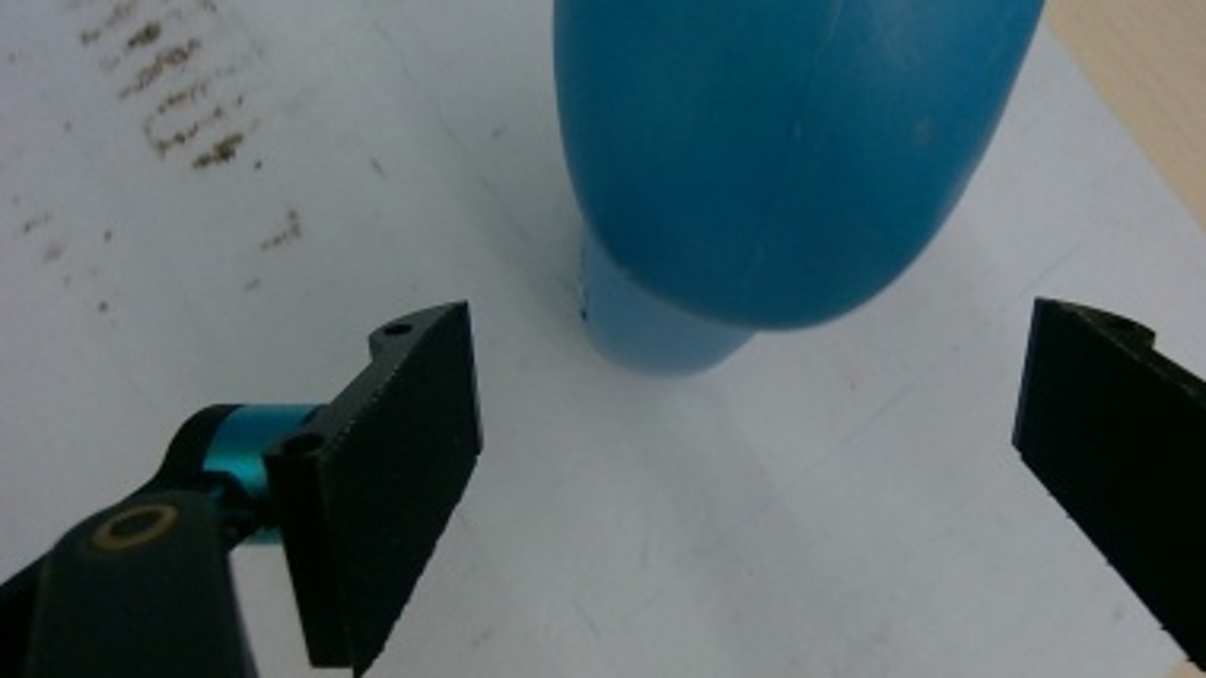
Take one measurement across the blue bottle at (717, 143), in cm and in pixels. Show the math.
Actual size ≈ 4.3 cm
Edges: (564, 143), (984, 143)
Size in pixels = 984 - 564 = 420 px
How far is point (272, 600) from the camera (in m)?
0.20
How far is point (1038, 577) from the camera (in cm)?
22.4
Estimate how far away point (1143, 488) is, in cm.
7.9
